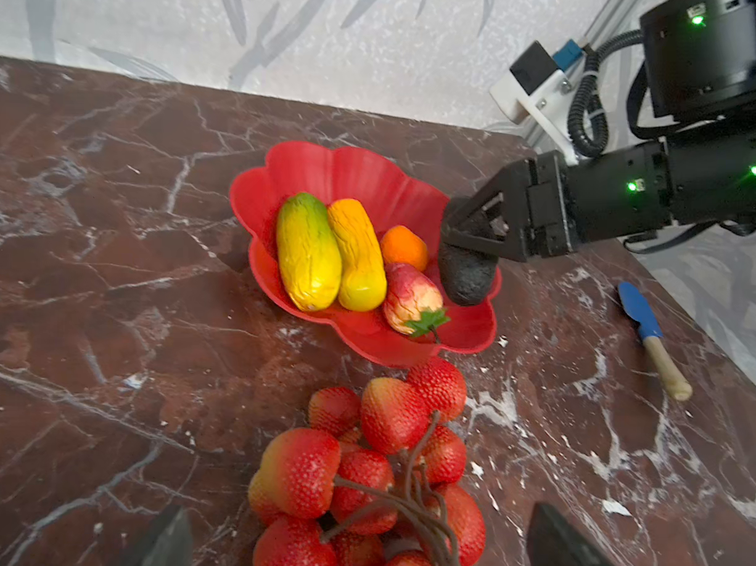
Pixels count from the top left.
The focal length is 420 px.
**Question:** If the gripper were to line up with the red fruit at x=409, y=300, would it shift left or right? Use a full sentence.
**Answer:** For alignment with the red fruit at x=409, y=300, the direction of travel is right.

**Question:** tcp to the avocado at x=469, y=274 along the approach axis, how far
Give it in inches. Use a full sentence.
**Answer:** The remaining forward travel before the fingers are even with the avocado at x=469, y=274 is 10.1 inches.

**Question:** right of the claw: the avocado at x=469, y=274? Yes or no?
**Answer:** yes

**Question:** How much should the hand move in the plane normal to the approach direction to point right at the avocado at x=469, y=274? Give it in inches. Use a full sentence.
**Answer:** Move the gripper 3.8 inches to the right and 2.3 inches down.

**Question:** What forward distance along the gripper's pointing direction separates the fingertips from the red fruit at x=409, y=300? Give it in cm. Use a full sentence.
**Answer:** The along-axis distance from the fingertips to the red fruit at x=409, y=300 works out to 23.8 centimeters.

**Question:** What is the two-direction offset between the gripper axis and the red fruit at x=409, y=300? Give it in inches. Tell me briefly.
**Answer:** It's 1.8 inches to the right and 2.8 inches down.

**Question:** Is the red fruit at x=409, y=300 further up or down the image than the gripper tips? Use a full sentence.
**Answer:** In the image, the red fruit at x=409, y=300 appears further up.

